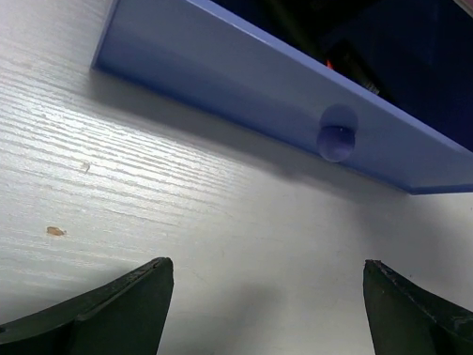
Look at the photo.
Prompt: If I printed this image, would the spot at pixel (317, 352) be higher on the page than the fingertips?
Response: No

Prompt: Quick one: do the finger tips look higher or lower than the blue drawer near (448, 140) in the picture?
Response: Lower

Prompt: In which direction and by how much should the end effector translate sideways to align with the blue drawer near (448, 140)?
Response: Right 8.5 centimeters

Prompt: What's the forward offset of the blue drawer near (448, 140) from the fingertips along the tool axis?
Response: 6.1 centimeters

